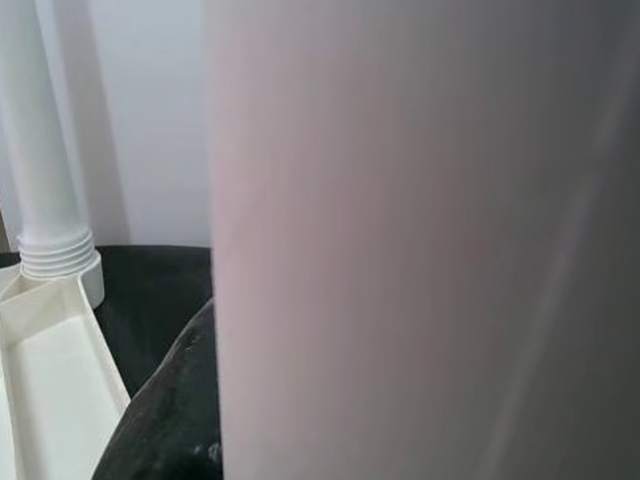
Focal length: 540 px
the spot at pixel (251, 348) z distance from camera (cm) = 7.0
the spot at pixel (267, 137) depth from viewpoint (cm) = 6.3
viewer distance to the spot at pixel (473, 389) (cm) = 6.1
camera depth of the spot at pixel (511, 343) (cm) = 5.9
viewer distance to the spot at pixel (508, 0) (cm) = 4.9
